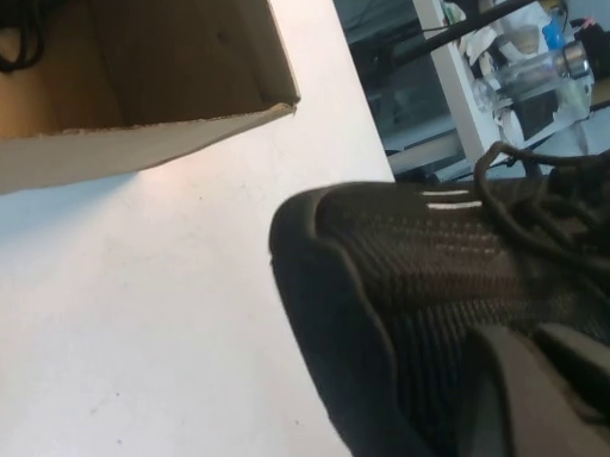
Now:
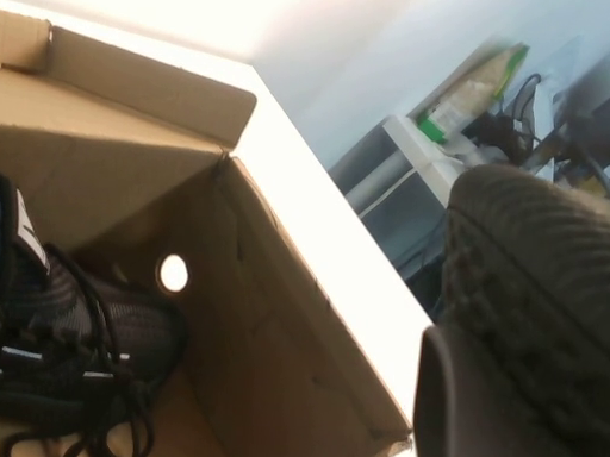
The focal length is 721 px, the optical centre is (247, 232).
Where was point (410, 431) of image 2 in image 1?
[297, 100]
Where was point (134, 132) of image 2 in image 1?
out of view
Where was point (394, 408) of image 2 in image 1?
[289, 75]
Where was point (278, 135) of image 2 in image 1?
out of view
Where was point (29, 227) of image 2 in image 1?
out of view
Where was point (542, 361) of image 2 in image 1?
on the gripper
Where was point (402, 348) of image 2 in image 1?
[315, 71]
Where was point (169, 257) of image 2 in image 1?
out of view
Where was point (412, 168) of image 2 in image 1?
out of view
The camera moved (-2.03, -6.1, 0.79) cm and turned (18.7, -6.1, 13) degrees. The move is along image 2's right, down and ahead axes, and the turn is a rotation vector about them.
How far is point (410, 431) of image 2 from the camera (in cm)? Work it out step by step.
In image 1: (297, 100)
Lens distortion: small
With the camera's turn undone = (297, 100) rotated by (-18.7, 6.1, -13) degrees = (370, 319)
Disparity in y = 319 - 431 = -112 px
Pixels from centre = 319 - 232 = 87 px
Depth = (focal length * move down - pixels from centre * move ahead) / disparity = (721 * (-6.1) - 87 * 0.79) / (-112) = (-4398.1 - 68.73) / (-112) = -4466.83 / (-112) = 39.9 cm
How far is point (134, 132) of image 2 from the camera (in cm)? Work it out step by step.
In image 1: out of view, so can't triangulate
Depth ≈ 41.7 cm
